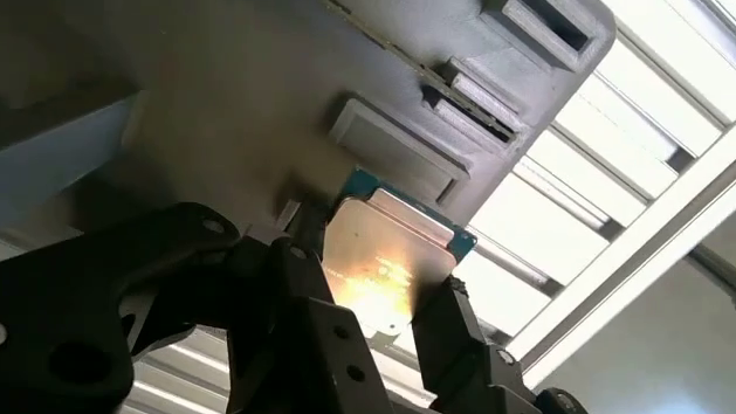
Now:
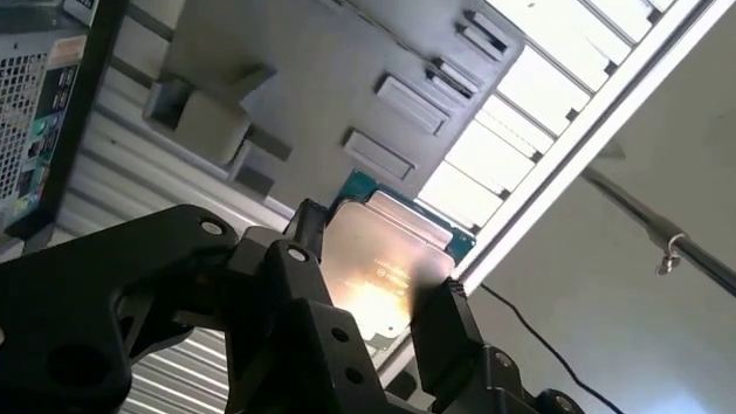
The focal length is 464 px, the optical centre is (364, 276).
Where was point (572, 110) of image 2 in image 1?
[682, 152]
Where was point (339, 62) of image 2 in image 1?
[258, 72]
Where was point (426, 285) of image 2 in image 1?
moved
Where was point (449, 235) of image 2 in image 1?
moved
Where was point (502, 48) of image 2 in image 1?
[578, 42]
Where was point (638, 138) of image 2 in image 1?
hidden
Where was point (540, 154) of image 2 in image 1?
[619, 228]
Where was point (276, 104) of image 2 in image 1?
[149, 150]
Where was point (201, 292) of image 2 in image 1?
on the gripper
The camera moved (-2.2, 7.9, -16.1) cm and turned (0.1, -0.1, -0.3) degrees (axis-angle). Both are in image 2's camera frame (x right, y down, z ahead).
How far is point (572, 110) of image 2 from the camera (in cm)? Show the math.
In image 1: (682, 152)
Lens distortion: small
With the camera's turn undone = (682, 152) rotated by (-0.1, 0.1, 0.3) degrees = (684, 154)
Parallax in x = 684 − 572 = 112 px
Pixels from centre = 684 − 364 = 320 px
Depth = (focal length × move right − pixels from centre × move ahead) / parallax = (464 × (-2.2) − 320 × (-16.1)) / 112 = (-1020.8 − (-5152)) / 112 = 4131.2 / 112 = 36.9 cm
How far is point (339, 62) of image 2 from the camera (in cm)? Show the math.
In image 1: (258, 72)
Lens distortion: small
With the camera's turn undone = (258, 72) rotated by (-0.1, 0.1, 0.3) degrees = (260, 72)
Parallax in x = 260 − 339 = -79 px
Pixels from centre = 260 − 364 = -104 px
Depth = (focal length × move right − pixels from centre × move ahead) / parallax = (464 × (-2.2) − (-104) × (-16.1)) / (-79) = (-1020.8 − 1674.4) / (-79) = -2695.2 / (-79) = 34.1 cm
